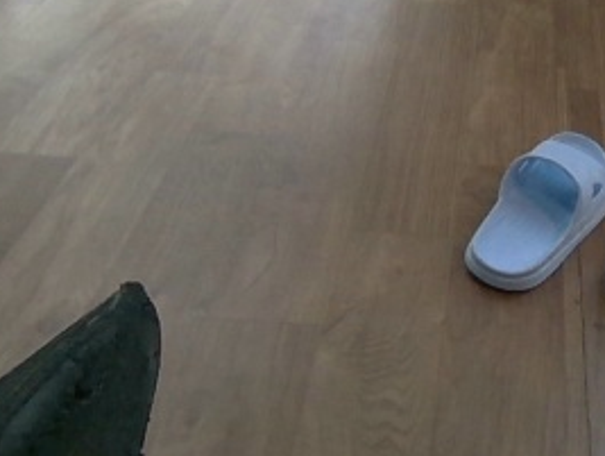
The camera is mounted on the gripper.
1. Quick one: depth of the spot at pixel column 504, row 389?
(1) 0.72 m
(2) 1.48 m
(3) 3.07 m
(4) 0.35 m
(1)
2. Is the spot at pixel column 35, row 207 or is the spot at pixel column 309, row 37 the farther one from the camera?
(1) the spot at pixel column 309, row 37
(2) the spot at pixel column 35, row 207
(1)
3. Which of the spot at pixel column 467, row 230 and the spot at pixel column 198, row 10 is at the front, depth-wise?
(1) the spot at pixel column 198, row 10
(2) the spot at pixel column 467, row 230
(2)
